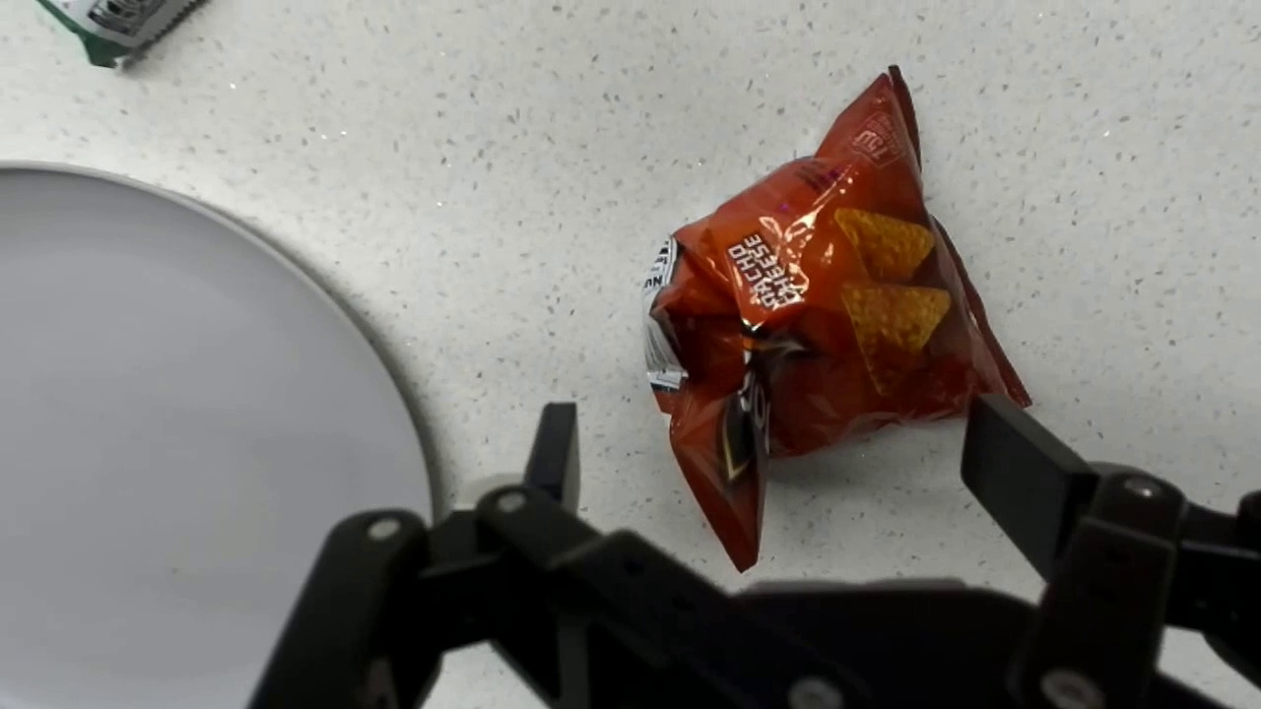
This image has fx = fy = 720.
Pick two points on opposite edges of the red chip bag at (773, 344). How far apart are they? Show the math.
Actual size: about 11.8 cm
Opposite edges: (660, 411), (950, 241)
Apparent size = sqrt((950 - 660)^2 + (411 - 241)^2) = 336 px
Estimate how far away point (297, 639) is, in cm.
8.4
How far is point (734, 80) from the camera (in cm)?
25.8
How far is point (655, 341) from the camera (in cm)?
24.5
